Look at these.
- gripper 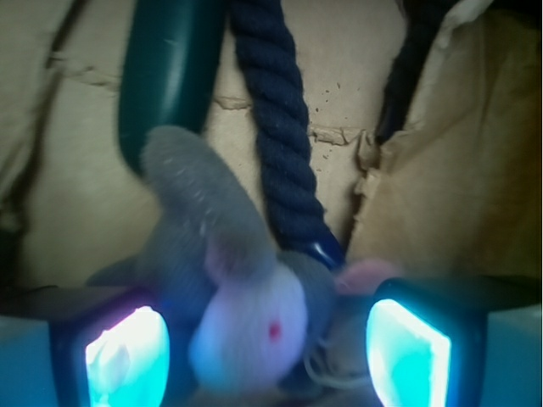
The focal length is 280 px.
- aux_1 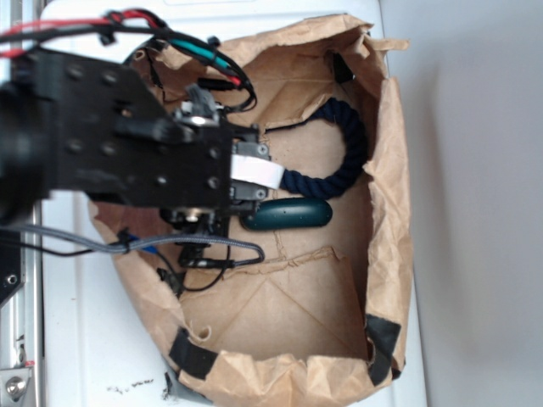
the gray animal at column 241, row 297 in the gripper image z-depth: 5.5 cm
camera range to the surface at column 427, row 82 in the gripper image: 7.2 cm
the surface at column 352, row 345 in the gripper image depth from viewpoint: 8.7 cm
